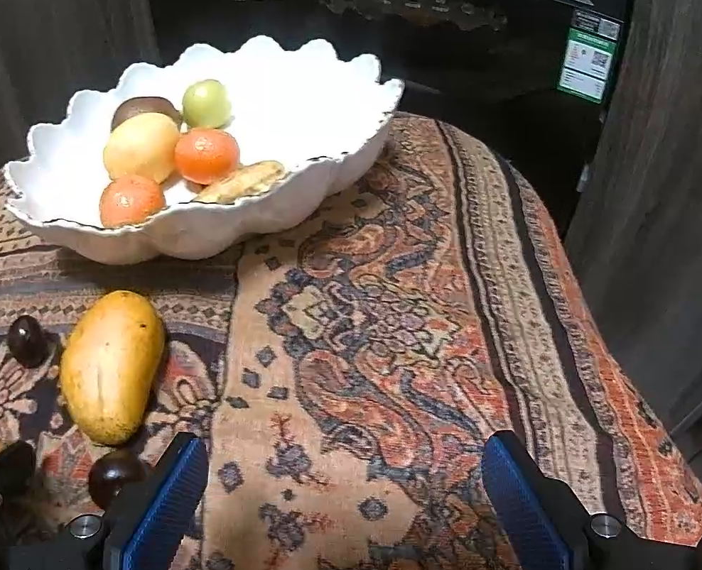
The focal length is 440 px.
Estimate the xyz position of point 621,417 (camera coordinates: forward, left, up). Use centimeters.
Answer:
(17.6, -13.1, -6.1)

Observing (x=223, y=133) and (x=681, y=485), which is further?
(x=223, y=133)

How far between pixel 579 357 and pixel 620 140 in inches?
11.11

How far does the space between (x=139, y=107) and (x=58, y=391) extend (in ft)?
0.758

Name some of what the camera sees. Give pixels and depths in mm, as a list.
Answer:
- black built-in appliance [408, 6]: 374 mm
- mango [112, 376]: 167 mm
- patterned cloth [408, 340]: 212 mm

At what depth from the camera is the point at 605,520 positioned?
2.68 inches

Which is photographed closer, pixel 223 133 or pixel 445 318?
pixel 445 318

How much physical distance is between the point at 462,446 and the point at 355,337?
0.243ft

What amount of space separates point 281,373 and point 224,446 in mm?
45

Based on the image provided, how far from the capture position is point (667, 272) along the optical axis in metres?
0.414

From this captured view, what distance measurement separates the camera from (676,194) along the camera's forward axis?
35.4cm

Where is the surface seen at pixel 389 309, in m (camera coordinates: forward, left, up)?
(0.222, -0.020, -0.012)

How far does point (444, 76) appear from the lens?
412 mm

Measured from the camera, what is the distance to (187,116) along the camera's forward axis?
1.138 ft

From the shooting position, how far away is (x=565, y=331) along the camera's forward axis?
21.3cm

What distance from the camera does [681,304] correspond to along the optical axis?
0.426 metres

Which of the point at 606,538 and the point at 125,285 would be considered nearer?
the point at 606,538

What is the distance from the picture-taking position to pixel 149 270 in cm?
25.1
